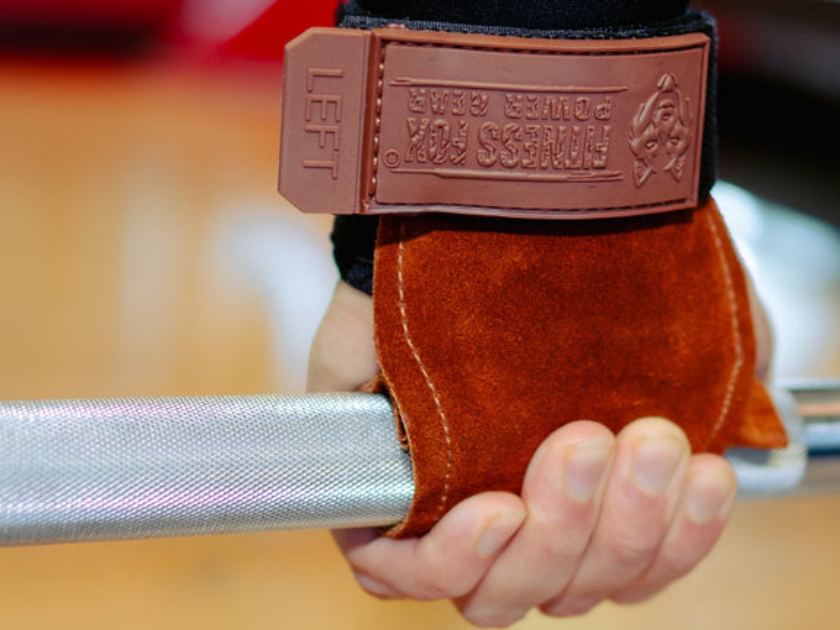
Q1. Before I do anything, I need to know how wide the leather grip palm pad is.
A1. 74 mm

